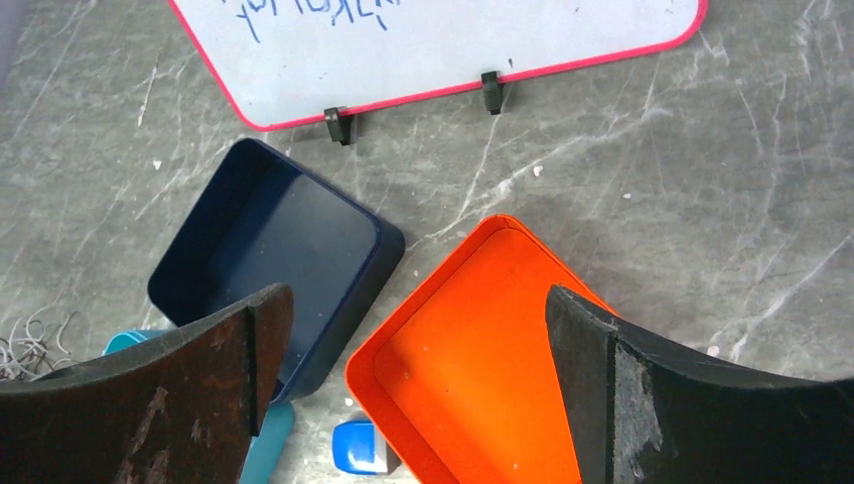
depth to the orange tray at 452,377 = 37.1 centimeters
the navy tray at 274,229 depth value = 44.8 centimeters
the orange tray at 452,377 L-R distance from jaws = 2.1 centimeters to the right
